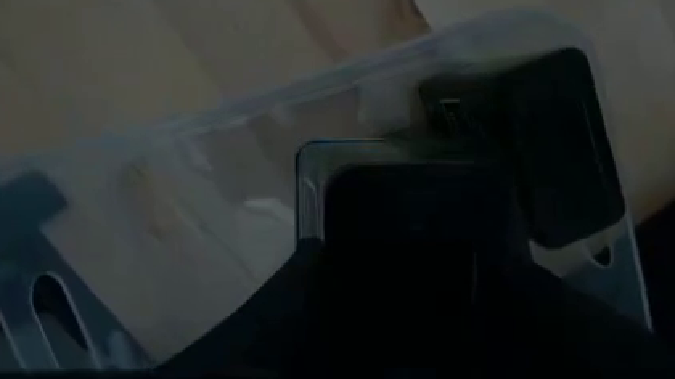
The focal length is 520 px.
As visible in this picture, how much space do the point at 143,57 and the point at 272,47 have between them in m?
0.055

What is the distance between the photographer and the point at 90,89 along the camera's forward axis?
22.8cm

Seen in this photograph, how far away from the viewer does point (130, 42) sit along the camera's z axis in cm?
22.4

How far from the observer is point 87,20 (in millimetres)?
222

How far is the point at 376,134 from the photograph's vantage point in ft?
0.775

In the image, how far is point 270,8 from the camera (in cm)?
22.3

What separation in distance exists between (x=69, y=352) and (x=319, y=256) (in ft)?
0.682

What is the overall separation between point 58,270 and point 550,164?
0.216m

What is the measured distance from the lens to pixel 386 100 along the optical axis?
9.19 inches

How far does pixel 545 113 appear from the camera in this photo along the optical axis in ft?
0.509

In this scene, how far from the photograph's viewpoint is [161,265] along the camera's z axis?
24.6cm

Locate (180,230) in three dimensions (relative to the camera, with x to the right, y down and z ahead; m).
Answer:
(-0.071, 0.019, 0.242)

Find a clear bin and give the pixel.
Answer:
(167, 153)

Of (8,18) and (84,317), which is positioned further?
(84,317)

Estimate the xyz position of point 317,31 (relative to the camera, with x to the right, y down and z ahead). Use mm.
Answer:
(-9, -69, 226)

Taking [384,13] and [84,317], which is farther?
[84,317]

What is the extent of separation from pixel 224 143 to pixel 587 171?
15.0 centimetres
